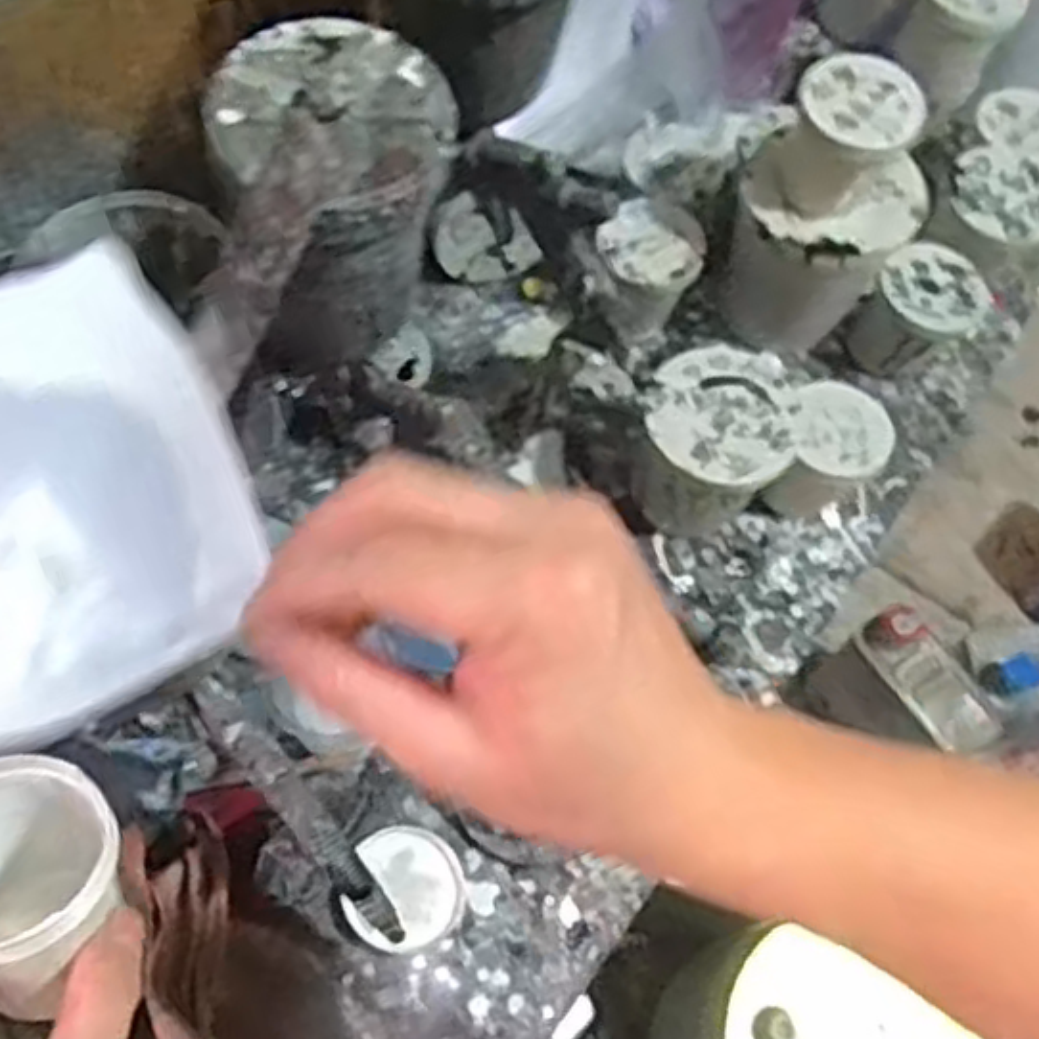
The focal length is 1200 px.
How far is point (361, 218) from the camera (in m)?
0.457
